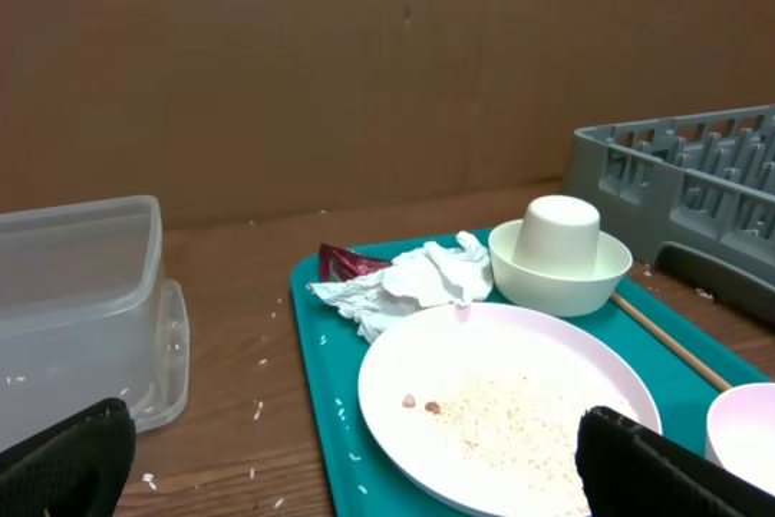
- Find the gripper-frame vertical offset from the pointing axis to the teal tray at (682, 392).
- down by 15.3 cm
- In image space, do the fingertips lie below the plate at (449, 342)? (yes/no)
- yes
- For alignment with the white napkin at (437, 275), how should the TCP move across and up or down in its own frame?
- right by 7.1 cm, then down by 12.4 cm
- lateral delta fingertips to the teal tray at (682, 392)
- right by 22.7 cm
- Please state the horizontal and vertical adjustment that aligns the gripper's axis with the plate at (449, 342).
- right by 7.3 cm, then down by 14.6 cm
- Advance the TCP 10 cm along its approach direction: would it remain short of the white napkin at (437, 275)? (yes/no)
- yes
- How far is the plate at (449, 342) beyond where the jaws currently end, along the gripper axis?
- approximately 22.8 cm
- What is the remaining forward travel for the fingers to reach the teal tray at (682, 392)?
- approximately 17.8 cm
